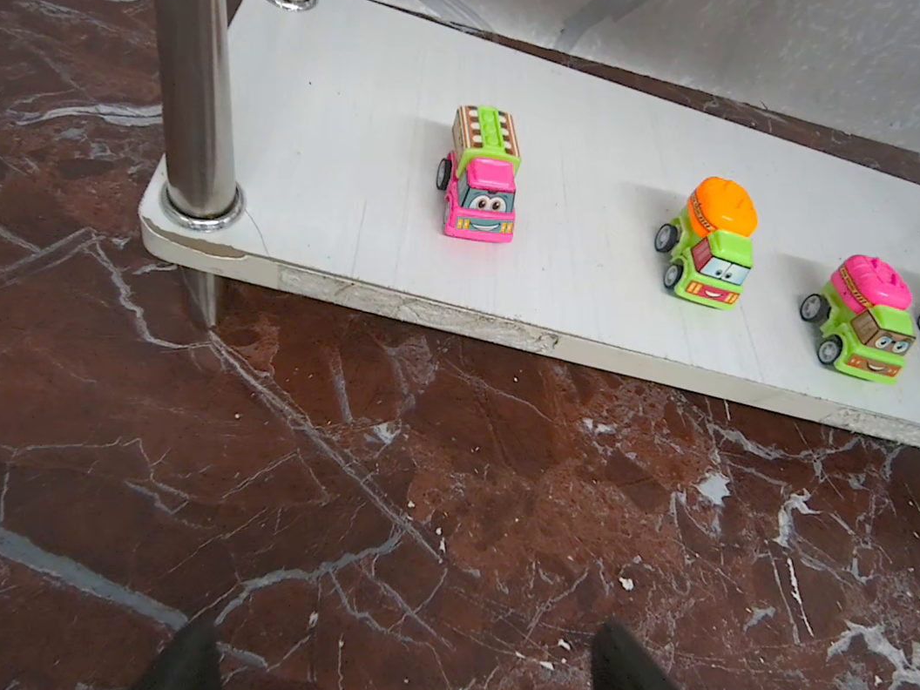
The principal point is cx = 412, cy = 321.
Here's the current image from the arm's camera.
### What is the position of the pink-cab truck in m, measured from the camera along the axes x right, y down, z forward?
0.028, -0.062, 0.239

